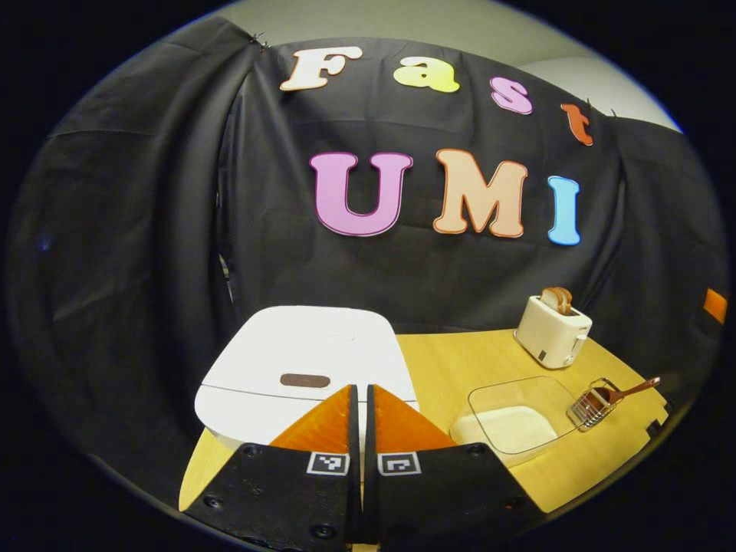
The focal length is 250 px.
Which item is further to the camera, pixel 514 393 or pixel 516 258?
pixel 516 258

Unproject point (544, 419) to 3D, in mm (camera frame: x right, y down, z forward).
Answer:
(325, 295, 281)

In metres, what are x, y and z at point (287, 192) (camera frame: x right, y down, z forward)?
(-0.247, -0.296, 0.690)

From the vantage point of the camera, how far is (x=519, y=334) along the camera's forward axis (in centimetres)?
62.2

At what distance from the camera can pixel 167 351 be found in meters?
0.452

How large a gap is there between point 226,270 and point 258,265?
124mm

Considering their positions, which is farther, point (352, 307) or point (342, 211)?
point (352, 307)

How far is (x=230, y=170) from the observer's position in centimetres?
58.8

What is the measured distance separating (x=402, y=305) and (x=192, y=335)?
670 millimetres

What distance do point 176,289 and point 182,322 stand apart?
111mm

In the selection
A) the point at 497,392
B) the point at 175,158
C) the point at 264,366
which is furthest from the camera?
the point at 175,158

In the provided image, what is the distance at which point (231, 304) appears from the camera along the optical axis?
72.3cm

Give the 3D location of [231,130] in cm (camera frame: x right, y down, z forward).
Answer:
(-42.4, -51.8, 54.6)

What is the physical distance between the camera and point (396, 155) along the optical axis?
642 millimetres

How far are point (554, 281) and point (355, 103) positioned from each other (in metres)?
0.974

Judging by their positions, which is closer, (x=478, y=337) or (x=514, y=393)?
(x=514, y=393)

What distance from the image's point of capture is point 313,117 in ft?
2.057

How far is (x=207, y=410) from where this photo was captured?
0.143m

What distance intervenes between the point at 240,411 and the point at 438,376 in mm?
460

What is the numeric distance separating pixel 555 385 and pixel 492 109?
2.983 feet

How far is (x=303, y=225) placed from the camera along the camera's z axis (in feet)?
2.355

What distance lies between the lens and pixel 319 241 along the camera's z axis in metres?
0.738

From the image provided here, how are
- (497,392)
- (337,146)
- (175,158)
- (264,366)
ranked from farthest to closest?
(337,146) → (175,158) → (497,392) → (264,366)
